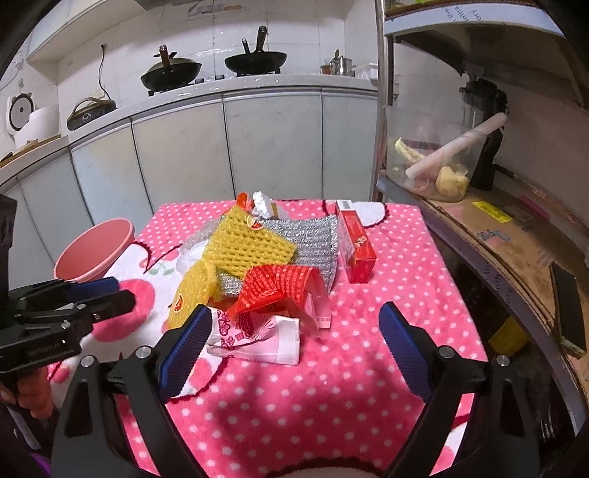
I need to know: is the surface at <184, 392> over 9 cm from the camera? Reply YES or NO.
YES
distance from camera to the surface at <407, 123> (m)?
0.402 m
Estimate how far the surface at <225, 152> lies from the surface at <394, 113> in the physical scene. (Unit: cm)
65.8 cm
